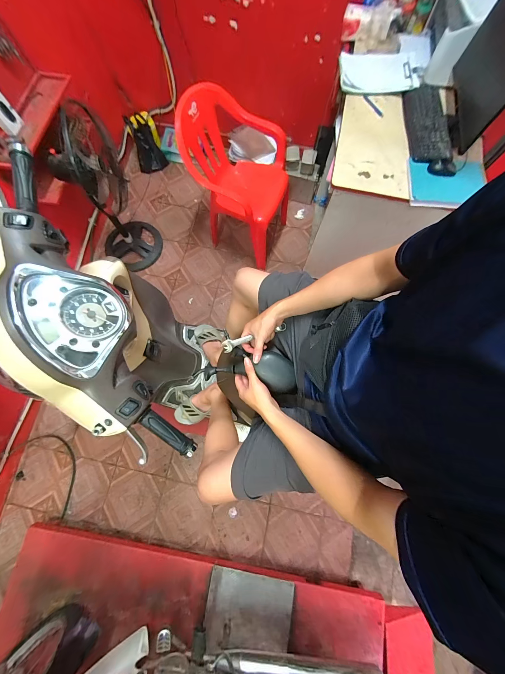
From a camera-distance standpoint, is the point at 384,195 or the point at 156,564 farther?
the point at 156,564

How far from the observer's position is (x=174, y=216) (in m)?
1.772

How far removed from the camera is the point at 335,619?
1.265 metres

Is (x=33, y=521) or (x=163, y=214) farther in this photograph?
(x=163, y=214)

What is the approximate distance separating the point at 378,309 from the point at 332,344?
0.098m

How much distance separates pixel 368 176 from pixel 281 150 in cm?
62.4

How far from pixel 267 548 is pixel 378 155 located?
78.22 inches

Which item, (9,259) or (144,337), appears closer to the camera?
(9,259)

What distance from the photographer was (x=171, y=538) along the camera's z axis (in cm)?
130.5

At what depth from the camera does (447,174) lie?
3.169 feet

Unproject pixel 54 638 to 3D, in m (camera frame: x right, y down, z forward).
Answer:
(-0.850, 1.293, 1.047)

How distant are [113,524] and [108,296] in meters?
1.463

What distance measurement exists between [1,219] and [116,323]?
0.233 metres

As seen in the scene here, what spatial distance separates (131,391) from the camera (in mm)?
447

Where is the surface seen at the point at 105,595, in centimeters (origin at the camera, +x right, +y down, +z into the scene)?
(-72.2, 126.9, 119.8)

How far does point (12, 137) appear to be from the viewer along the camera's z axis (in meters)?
1.151

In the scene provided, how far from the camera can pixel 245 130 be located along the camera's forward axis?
5.360 feet

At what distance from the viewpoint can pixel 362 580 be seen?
1.343 m

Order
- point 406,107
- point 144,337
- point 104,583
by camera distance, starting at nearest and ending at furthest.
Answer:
point 144,337 → point 406,107 → point 104,583

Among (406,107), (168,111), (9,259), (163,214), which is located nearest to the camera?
(9,259)

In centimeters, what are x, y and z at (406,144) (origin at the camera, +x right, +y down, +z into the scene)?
(63.6, -79.5, 101.1)

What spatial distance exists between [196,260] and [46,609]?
2014 mm

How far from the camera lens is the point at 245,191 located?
1420 millimetres
